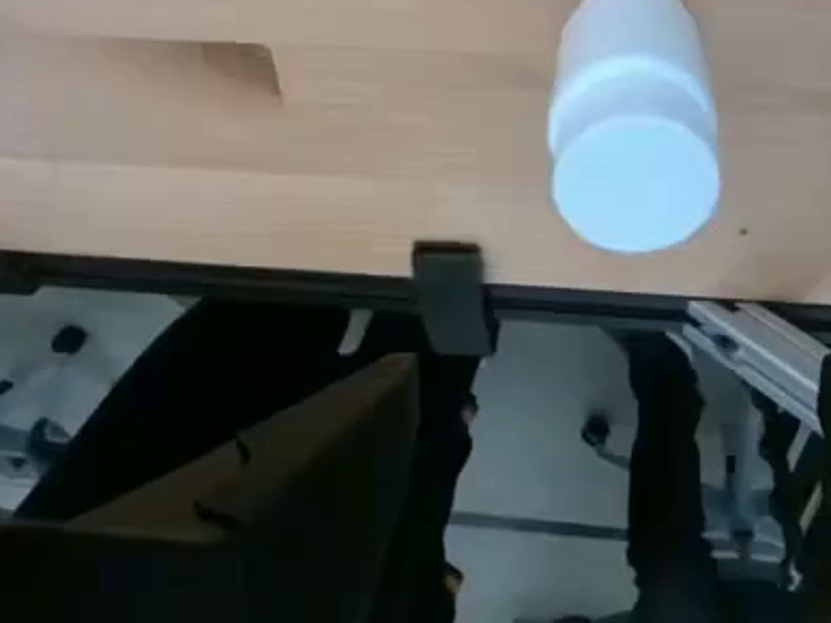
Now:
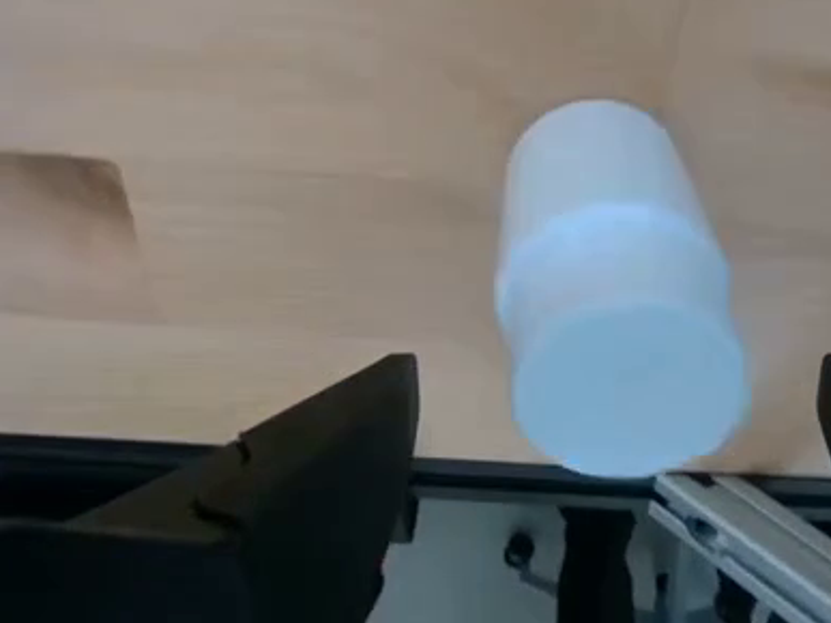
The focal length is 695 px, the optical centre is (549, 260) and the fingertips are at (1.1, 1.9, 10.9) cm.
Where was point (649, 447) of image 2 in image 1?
[648, 224]
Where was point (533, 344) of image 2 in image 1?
[568, 150]
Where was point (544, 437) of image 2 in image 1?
[583, 222]
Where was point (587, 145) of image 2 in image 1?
[616, 16]
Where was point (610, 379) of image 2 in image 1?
[625, 177]
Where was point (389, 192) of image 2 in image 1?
[474, 65]
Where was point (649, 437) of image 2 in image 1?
[647, 215]
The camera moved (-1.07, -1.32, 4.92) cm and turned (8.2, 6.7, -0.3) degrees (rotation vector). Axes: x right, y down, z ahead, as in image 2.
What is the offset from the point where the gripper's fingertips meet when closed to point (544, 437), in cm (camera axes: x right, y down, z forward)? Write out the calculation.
In image 1: (583, 222)
Lens distortion: small
Corrected for the turn = (583, 222) rotated by (-8.2, -6.7, 0.3) degrees = (501, 322)
Disparity in y = 322 − 437 = -115 px
Pixels from centre = 322 − 260 = 62 px
Depth = (focal length × move down − pixels from centre × move ahead) / disparity = (695 × (-1.32) − 62 × 4.92) / (-115) = (-917.4 − 305.04) / (-115) = -1222.44 / (-115) = 10.6 cm
Right of the camera = (x − centre x) × depth / focal length = (544 − 549) × 10.6 / 695 = -0.1 cm
Down from the camera = (y − centre y) × depth / focal length = (437 − 260) × 10.6 / 695 = 2.7 cm
From the fingertips = (right, down, depth) − fingertips = (-0.1, 2.7, 10.6) − (1.1, 1.9, 10.9) = (-1.2, 0.8, -0.3) cm
If I closed now, would that point be between the fingertips? yes
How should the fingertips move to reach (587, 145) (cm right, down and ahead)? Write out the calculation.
In image 1: (616, 16)
Lens distortion: small
Corrected for the turn = (616, 16) rotated by (-8.2, -6.7, 0.3) degrees = (534, 124)
Disparity in x = 534 − 587 = -53 px
Pixels from centre = 534 − 549 = -15 px
Depth = (focal length × move right − pixels from centre × move ahead) / disparity = (695 × (-1.07) − (-15) × 4.92) / (-53) = (-743.65 − (-73.8)) / (-53) = -669.85 / (-53) = 12.6 cm
Right of the camera = (x − centre x) × depth / focal length = (587 − 549) × 12.6 / 695 = 0.7 cm
Down from the camera = (y − centre y) × depth / focal length = (145 − 260) × 12.6 / 695 = -2.1 cm
From the fingertips = (right, down, depth) − fingertips = (0.7, -2.1, 12.6) − (1.1, 1.9, 10.9) = (-0.4, -4.0, 1.7) cm
If I closed now, would that point be between the fingertips? no
